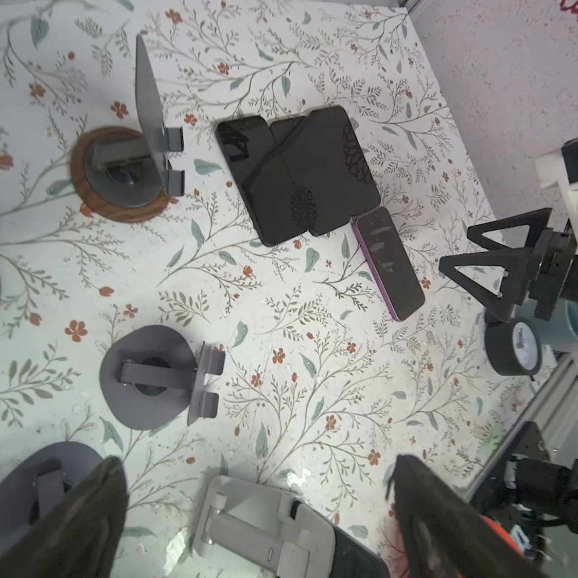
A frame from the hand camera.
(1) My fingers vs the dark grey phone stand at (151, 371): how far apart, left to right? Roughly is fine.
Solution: Left: 4 inches
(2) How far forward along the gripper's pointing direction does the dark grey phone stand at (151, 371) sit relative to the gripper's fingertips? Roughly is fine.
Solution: 6 inches
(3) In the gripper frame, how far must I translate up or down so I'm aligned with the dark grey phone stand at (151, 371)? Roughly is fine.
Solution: Down: 4 inches
